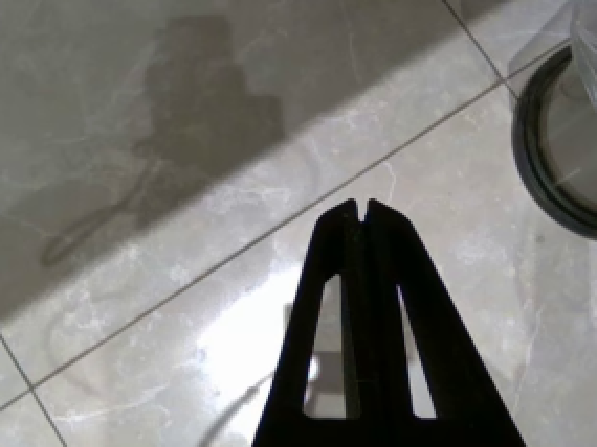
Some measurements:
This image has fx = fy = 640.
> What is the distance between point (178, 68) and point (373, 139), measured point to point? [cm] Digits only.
23.5
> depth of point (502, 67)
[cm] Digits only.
72.7
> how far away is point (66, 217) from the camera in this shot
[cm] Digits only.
69.7
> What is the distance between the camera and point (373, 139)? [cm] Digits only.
71.3
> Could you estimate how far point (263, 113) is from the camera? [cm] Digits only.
72.2
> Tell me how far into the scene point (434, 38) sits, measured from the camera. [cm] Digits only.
73.6
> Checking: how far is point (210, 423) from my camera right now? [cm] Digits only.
65.3
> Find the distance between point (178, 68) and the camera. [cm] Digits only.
73.3
